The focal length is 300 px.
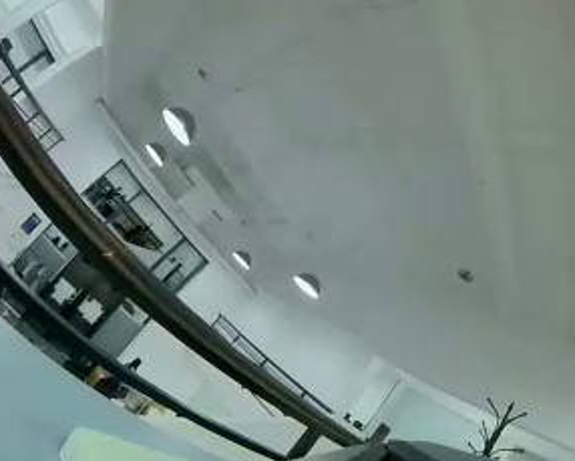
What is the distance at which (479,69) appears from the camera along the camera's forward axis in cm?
198.9

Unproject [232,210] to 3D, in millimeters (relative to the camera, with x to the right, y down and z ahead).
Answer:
(-1199, -441, 6979)

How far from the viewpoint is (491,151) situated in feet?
7.554

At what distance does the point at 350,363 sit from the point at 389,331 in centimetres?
103.9

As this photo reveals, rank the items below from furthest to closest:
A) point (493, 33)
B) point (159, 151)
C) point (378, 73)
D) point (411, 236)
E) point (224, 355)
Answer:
point (159, 151), point (411, 236), point (378, 73), point (493, 33), point (224, 355)

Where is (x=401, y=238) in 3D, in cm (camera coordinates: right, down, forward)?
(152.7, 8.0, 397.3)

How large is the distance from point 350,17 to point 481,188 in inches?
79.68

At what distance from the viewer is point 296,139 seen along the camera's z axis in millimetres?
4187

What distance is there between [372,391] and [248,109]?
500.8 cm

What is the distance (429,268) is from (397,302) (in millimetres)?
1242

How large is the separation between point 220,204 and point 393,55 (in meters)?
5.038

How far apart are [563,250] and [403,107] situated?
2156 mm

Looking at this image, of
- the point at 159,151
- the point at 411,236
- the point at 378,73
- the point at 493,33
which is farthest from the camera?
the point at 159,151

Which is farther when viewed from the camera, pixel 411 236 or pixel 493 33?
pixel 411 236

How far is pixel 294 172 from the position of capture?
468.9cm

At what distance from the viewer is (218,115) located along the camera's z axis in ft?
16.250

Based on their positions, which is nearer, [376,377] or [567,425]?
[567,425]

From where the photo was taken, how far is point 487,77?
1.970 meters

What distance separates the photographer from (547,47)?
4.858ft

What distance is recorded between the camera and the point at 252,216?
659.8 centimetres

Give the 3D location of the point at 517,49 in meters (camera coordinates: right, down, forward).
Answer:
(1.497, -1.413, 1.666)

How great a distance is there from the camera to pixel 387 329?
4953 mm
